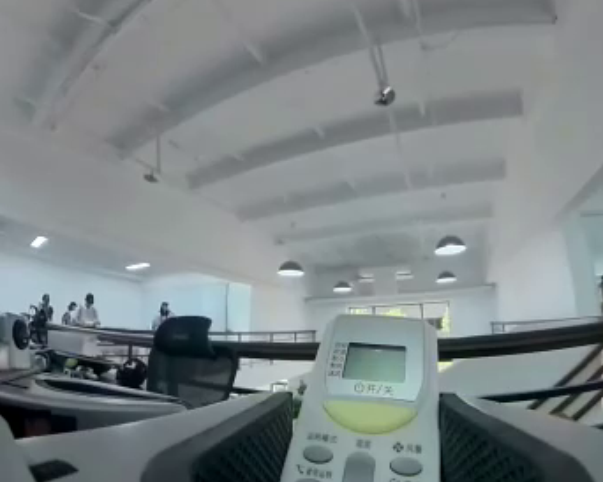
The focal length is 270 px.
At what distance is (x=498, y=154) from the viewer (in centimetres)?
367.5

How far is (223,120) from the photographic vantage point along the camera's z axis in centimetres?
375.5

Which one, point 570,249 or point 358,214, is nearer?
point 570,249

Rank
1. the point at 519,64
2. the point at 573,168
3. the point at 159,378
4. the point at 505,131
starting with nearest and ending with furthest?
the point at 159,378
the point at 573,168
the point at 519,64
the point at 505,131

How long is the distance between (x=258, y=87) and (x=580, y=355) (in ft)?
14.493

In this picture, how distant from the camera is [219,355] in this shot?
3.523 ft

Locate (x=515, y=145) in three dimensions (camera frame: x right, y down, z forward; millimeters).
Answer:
(3196, -1581, 3203)

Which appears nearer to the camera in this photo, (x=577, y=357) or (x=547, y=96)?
(x=577, y=357)

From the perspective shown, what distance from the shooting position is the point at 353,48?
2.348 metres

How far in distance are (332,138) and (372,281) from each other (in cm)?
385.0

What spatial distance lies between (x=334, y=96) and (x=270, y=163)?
1575mm

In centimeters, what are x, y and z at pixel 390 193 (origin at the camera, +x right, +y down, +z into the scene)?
(167.9, -94.2, 492.4)

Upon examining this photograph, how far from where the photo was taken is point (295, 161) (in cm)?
458.9

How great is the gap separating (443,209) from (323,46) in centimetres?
432.7

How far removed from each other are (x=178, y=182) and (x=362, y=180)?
353.5 cm

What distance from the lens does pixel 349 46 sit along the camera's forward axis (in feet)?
7.743

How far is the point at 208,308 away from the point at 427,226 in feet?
18.253

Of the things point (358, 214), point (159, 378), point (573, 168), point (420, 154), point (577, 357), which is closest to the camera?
point (159, 378)

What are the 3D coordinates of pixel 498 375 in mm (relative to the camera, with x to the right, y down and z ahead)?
(1668, 1170, 1739)

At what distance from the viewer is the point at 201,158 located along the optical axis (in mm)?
4609

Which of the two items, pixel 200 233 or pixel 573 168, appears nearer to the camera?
pixel 573 168

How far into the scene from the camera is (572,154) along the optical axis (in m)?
1.726

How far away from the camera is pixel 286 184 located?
531.1cm
